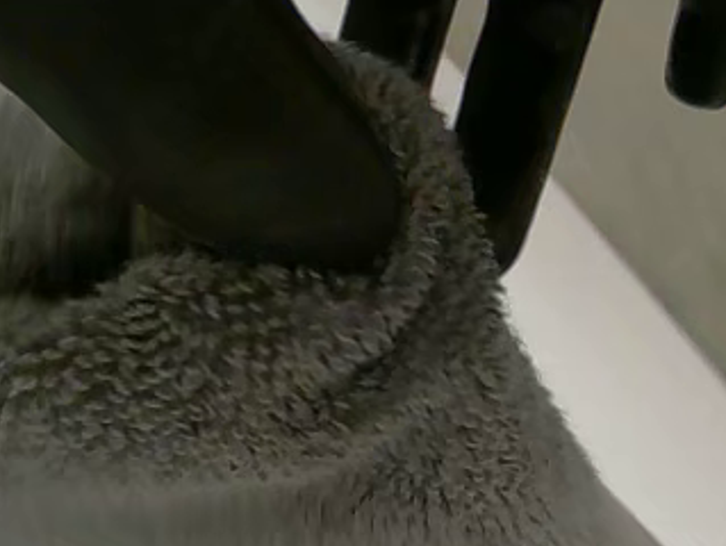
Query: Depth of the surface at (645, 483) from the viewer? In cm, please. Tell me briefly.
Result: Looks like 48.8 cm.
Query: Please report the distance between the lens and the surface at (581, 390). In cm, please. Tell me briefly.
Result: The surface at (581, 390) sits about 52.8 cm away.
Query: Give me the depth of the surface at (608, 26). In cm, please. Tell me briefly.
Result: Roughly 75.3 cm from the viewpoint.
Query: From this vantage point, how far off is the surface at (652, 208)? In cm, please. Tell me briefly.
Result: About 71.9 cm.
